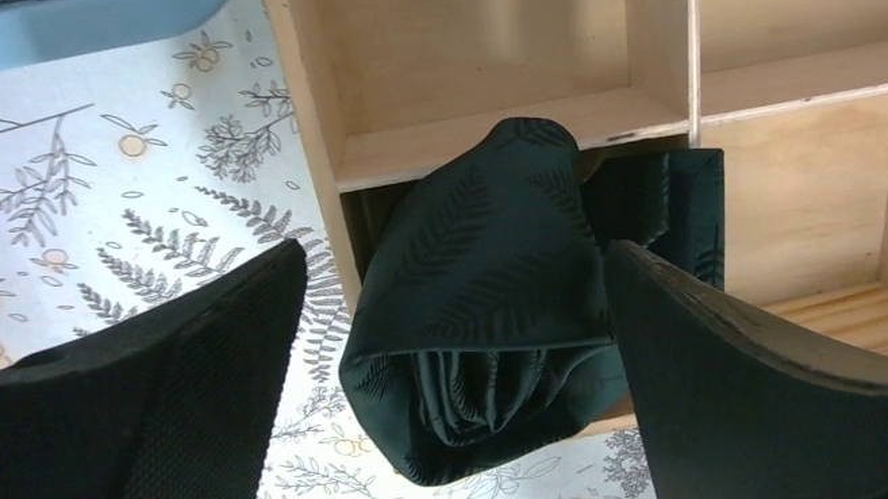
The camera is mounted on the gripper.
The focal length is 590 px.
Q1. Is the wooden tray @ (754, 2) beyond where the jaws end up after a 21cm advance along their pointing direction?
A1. No

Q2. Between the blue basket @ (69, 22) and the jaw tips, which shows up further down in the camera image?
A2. The jaw tips

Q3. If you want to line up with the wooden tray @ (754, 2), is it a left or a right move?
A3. Right

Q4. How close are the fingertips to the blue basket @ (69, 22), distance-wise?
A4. 9.7cm

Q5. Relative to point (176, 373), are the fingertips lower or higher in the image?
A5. Higher

